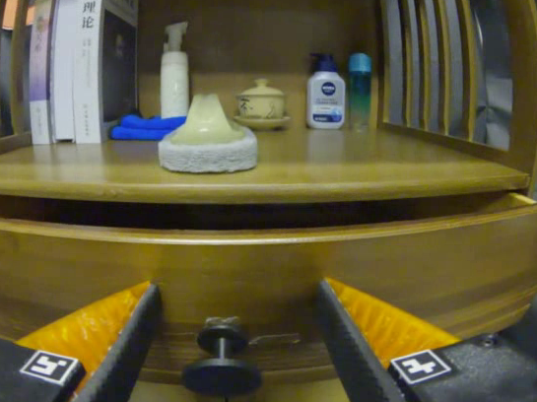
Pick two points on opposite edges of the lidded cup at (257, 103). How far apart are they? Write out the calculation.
Real size ≈ 7.1 cm
Opposite edges: (236, 103), (286, 103)
Size in pixels = 286 - 236 = 50 px
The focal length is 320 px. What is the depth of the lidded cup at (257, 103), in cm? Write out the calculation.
Distance = focal length × real size / size in pixels = 320 × 7.1 / 50 = 45.4 cm
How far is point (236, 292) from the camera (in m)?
0.143
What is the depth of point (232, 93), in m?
0.514
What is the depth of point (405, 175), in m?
0.202
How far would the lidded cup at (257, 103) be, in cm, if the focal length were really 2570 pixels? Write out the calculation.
Distance = focal length × real size / size in pixels = 2570 × 7.1 / 50 = 364.9 cm
